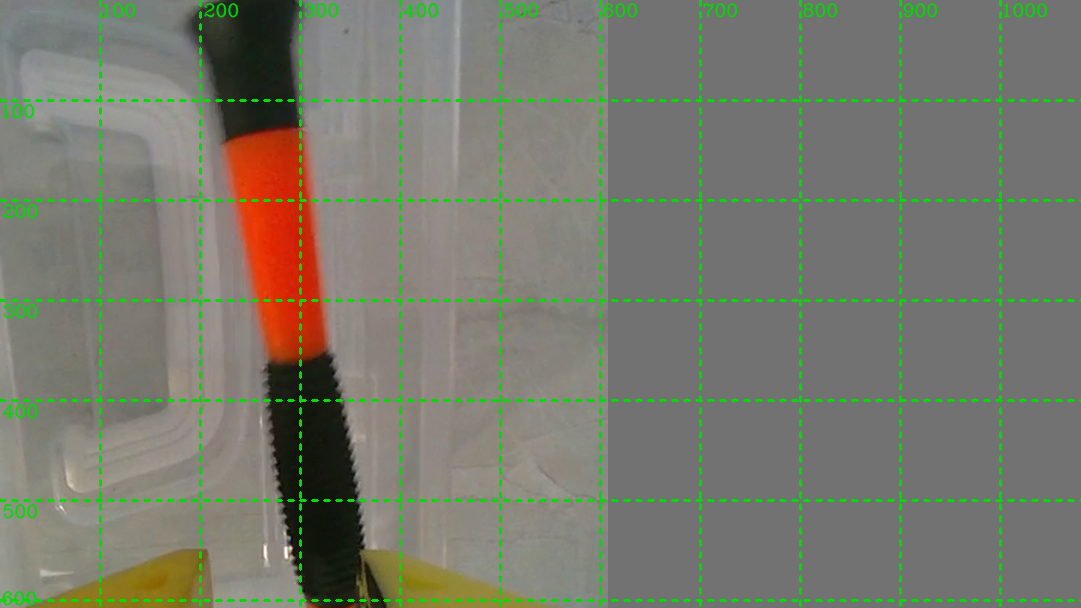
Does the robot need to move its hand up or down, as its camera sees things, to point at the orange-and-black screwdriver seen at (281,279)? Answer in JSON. {"answer": "up"}
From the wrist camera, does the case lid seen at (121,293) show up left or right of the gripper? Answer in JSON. {"answer": "left"}
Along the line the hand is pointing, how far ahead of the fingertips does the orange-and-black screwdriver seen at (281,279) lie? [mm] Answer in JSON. {"answer_mm": 15}
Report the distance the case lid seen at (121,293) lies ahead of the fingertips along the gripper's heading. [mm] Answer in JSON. {"answer_mm": 115}
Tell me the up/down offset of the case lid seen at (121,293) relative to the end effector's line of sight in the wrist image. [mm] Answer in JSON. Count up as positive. {"up_mm": 5}
